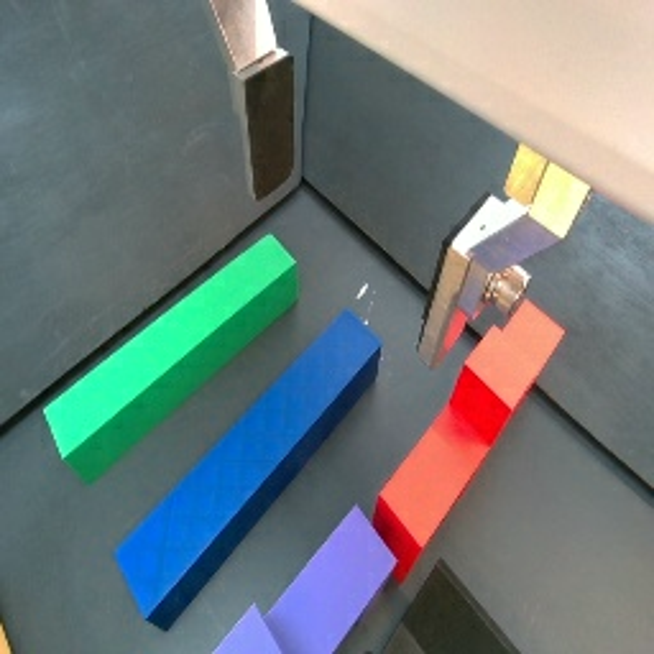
### Do you know how wide the blue bar at (256, 461) is?
Maybe 4.9 cm.

